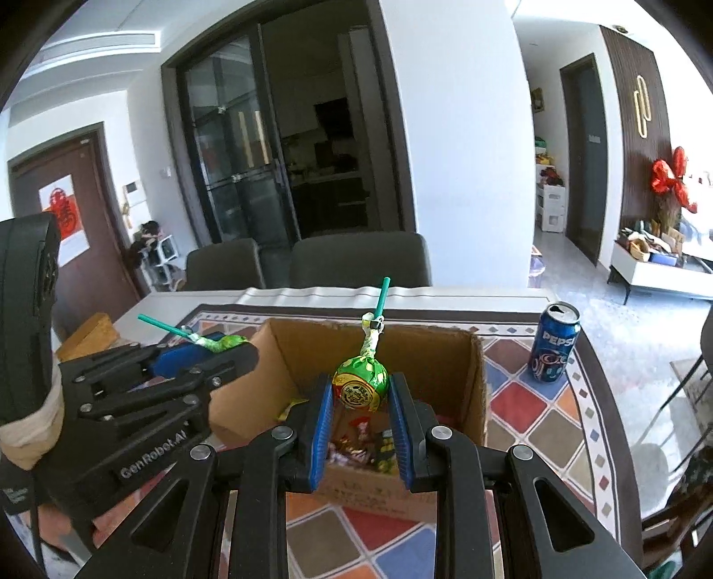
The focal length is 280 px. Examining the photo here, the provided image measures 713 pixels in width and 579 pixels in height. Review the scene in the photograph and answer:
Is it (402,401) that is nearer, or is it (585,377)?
(402,401)

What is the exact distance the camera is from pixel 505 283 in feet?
4.285

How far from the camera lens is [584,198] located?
2111 mm

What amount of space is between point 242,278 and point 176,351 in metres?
0.787

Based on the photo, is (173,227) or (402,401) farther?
(173,227)

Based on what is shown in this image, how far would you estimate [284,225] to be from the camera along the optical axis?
158.3 centimetres

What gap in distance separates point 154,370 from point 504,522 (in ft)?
0.614

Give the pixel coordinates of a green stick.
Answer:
[382, 296]

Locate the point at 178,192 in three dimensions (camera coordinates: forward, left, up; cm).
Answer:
(153.4, 131.4, 82.2)

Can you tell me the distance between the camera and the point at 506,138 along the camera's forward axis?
917 mm

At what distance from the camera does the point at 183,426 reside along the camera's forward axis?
77 millimetres

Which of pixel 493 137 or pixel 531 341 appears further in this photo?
pixel 493 137

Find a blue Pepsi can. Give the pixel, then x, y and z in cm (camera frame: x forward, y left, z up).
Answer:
[555,343], at (28.9, -25.2, -4.8)

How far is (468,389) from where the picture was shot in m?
0.258

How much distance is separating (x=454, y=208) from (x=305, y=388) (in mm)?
1116

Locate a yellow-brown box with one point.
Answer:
(89, 334)

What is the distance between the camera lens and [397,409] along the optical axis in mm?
89

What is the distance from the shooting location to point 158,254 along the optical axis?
1.645 m

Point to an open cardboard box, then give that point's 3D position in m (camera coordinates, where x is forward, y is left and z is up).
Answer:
(455, 356), at (0.256, -0.093, -0.049)

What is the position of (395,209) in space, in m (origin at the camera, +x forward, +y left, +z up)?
(1.423, -0.187, 0.528)

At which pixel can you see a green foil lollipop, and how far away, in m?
(361, 383), 0.113 m

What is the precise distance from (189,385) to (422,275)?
1.925 ft
